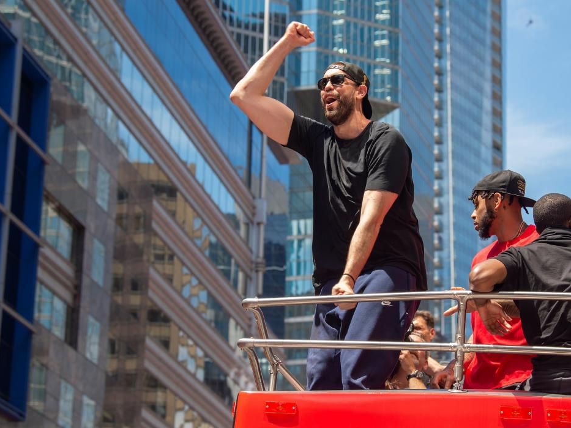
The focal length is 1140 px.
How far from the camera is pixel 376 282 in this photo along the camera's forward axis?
6.73m

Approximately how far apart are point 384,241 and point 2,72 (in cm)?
3625

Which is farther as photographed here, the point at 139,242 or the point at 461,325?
the point at 139,242

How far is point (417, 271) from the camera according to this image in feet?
22.9

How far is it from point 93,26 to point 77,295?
12239mm

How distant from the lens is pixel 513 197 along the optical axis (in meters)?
7.50

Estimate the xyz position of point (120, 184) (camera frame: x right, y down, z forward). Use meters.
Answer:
(-7.46, -1.34, 51.84)

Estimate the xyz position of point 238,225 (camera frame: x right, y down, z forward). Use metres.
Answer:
(-3.12, 0.79, 75.69)

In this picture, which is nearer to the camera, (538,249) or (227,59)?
(538,249)

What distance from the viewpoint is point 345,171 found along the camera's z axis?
7098mm

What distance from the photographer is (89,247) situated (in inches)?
1881

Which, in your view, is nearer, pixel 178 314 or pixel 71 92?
pixel 71 92

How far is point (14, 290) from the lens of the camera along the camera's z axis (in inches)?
1633

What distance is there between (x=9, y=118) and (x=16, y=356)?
844 cm

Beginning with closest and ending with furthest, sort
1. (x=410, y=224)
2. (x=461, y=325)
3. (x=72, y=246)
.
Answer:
(x=461, y=325) < (x=410, y=224) < (x=72, y=246)

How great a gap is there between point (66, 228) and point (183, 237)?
16.2 m

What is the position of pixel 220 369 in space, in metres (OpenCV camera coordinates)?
(-3.91, 9.38, 68.94)

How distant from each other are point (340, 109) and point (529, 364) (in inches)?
77.0

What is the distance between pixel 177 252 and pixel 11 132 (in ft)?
71.0

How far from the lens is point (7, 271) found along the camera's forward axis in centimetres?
4109

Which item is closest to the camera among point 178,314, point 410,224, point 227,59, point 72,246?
point 410,224

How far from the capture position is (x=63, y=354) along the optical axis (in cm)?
4412

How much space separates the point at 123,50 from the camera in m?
54.6
